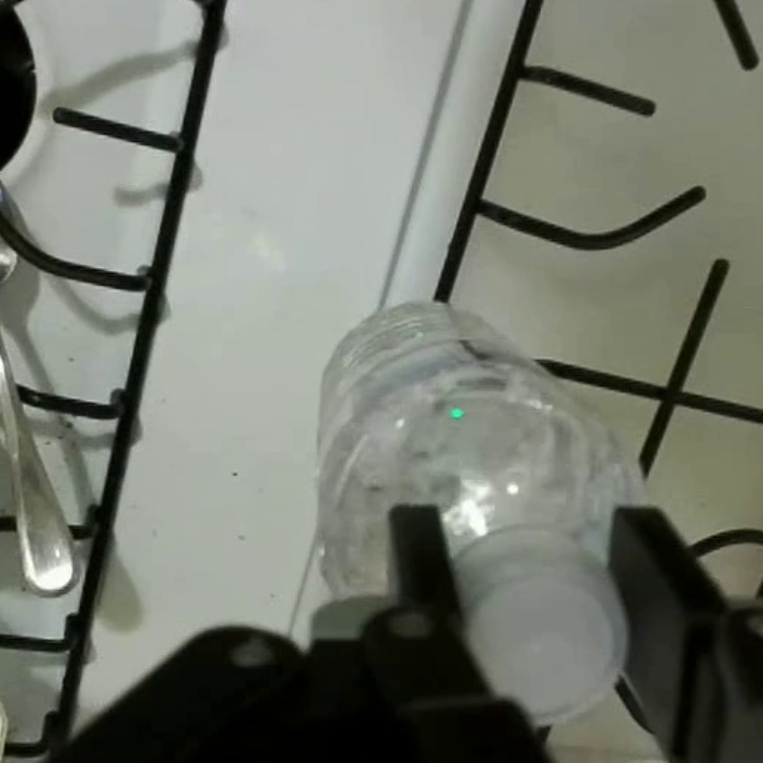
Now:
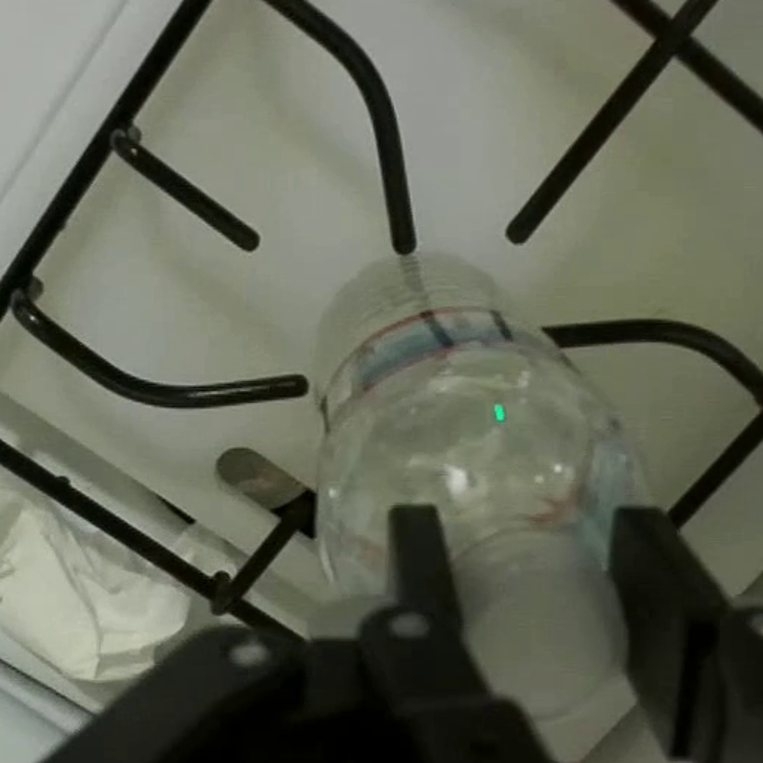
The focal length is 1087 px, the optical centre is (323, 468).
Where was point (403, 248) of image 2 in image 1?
hidden
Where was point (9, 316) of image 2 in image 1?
hidden
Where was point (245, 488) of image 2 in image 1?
hidden
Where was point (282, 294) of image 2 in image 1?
hidden
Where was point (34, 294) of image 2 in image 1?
hidden
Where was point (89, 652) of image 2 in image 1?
out of view
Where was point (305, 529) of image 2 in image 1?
hidden
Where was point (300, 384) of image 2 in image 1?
hidden
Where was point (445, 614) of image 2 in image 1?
on the gripper
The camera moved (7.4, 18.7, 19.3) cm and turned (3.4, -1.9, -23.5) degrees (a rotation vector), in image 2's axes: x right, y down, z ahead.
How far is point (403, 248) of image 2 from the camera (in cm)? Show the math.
Same point in image 1: hidden, so can't triangulate
Depth ≈ 35.2 cm
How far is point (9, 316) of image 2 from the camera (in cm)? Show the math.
Same point in image 1: hidden, so can't triangulate
Depth ≈ 36.7 cm
